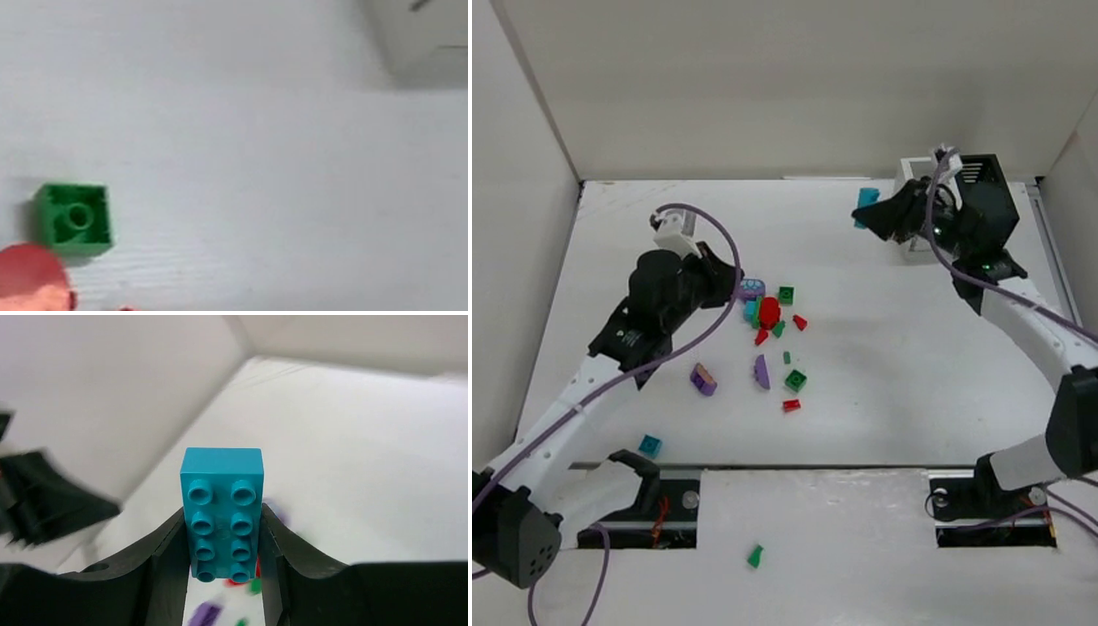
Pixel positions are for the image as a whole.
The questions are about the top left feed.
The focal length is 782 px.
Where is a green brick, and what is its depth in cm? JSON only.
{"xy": [72, 216], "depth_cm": 38.4}
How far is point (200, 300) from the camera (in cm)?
42.5
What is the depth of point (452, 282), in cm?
53.8
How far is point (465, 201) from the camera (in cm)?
56.7
